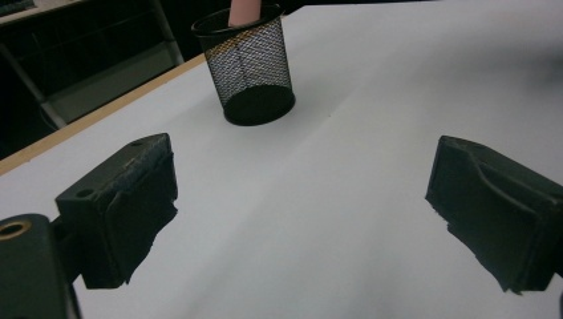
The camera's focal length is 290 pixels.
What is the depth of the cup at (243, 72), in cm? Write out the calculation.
Actual size ≈ 9.7 cm
Endpoints: (237, 27), (252, 126)
Apparent size = √((252 − 237)² + (126 − 27)²) = 100 px
Distance from the camera = focal length × actual size / apparent size = 290 × 9.7 / 100 = 28.1 cm
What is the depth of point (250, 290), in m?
0.17
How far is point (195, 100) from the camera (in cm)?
37.9
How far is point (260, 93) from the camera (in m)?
0.29
